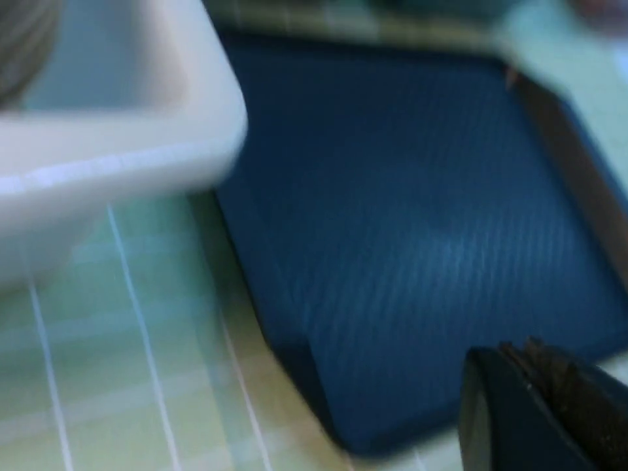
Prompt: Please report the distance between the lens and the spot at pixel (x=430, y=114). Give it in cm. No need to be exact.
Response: 54 cm

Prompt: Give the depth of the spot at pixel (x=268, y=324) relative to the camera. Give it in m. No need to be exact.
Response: 0.32 m

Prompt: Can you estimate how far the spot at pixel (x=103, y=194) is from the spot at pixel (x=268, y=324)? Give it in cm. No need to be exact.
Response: 15 cm

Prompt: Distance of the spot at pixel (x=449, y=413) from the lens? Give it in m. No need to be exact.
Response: 0.38 m

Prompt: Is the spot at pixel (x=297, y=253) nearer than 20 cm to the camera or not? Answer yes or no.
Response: no

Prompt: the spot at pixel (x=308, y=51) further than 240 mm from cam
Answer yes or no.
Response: yes

